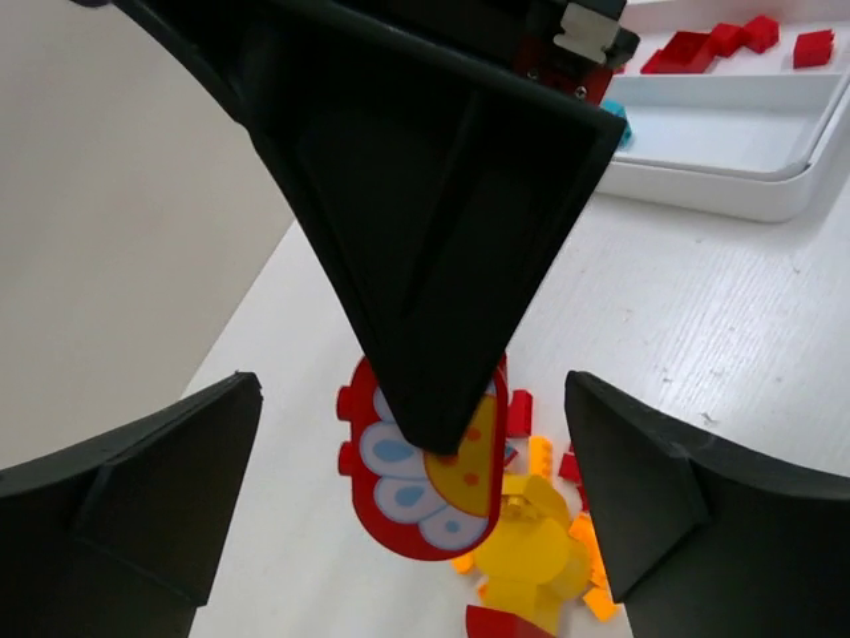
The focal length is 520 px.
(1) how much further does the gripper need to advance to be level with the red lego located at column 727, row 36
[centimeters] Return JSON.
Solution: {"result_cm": 33.6}
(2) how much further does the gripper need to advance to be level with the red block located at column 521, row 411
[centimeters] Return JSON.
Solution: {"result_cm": 10.3}
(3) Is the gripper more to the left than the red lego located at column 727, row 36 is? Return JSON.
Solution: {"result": true}
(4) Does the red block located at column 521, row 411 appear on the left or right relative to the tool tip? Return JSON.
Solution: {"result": "right"}
